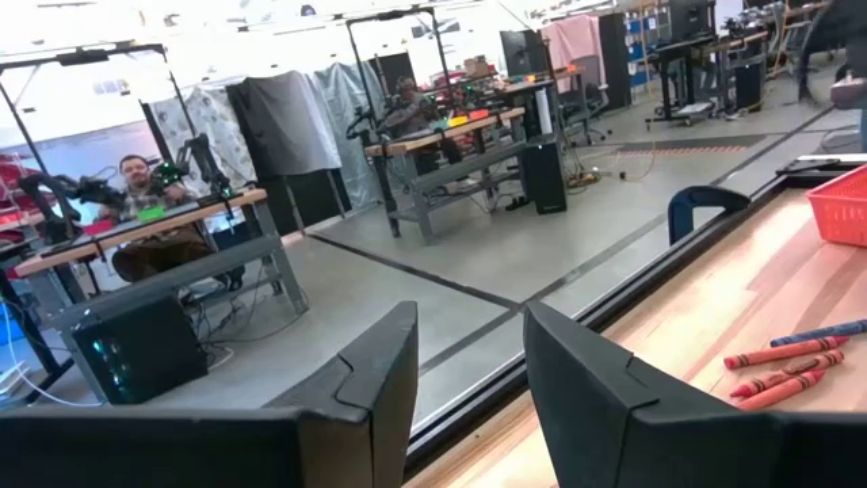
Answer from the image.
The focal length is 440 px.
Q: To hold on to the blue crayon seen at (x=780, y=340) with a single half-width crop, which side should I cut away, right or left?
A: left
Q: Scanning the photo from its right edge to its left, does the centre come after or before the blue crayon seen at (x=780, y=340)?
A: after
